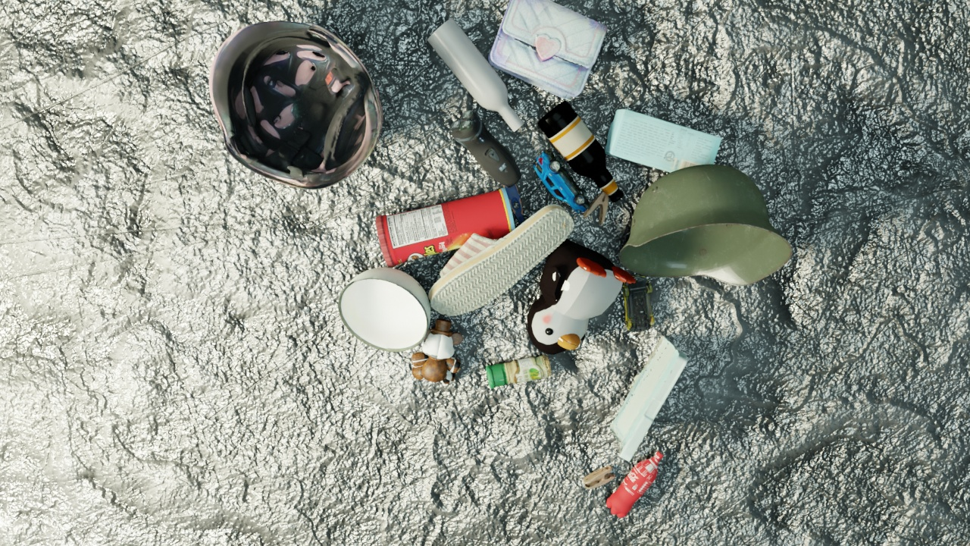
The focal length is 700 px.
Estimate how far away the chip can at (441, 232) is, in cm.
113.0
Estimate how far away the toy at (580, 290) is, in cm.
116.0
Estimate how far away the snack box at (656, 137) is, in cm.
113.5
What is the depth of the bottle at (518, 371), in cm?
121.1
